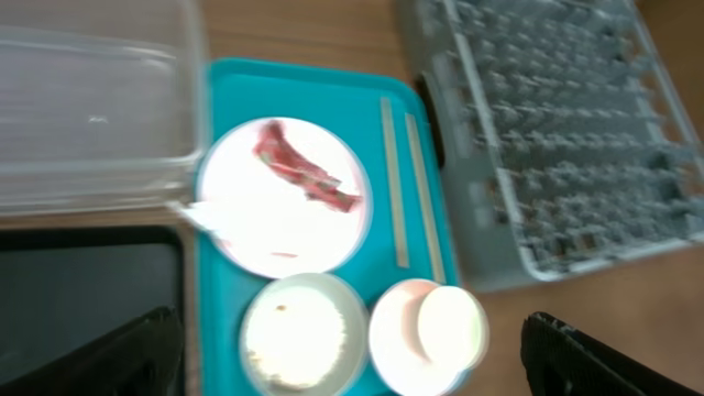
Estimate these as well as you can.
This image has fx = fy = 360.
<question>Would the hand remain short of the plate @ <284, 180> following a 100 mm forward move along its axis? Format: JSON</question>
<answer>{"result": true}</answer>
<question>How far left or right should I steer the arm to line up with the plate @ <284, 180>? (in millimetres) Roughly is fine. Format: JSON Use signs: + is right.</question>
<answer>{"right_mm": -79}</answer>
